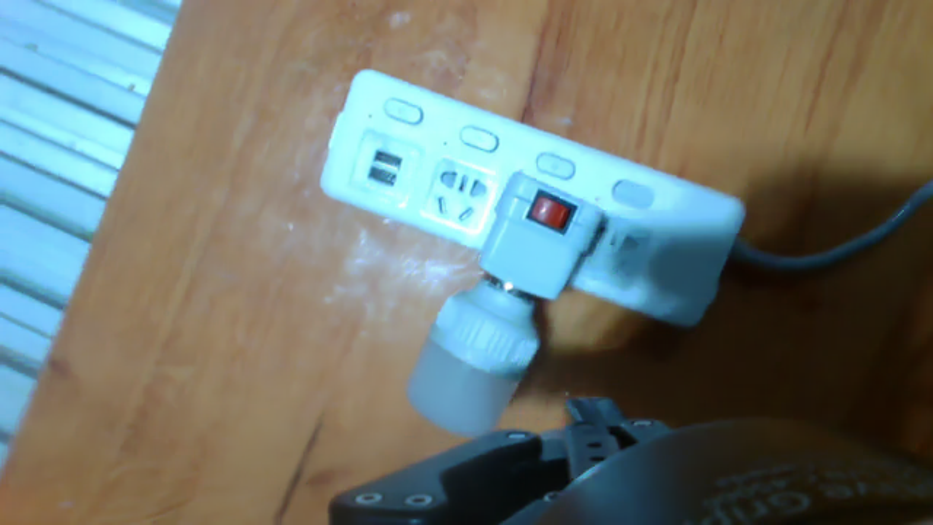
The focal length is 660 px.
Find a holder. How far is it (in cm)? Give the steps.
Pixel: (537, 239)
Endpoints: (515, 287), (562, 192)
Size in the image = sqrt((562 - 515)^2 + (287 - 192)^2) = 106 px
True size ≈ 4.5 cm
Depth = focal length * true size / size in the image = 660 * 4.5 / 106 = 28.0 cm
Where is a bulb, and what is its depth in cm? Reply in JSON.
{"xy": [471, 358], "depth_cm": 28.4}
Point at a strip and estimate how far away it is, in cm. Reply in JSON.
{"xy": [424, 146], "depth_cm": 34.3}
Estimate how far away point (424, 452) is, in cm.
38.5
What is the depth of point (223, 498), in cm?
39.1
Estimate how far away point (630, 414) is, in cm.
37.8
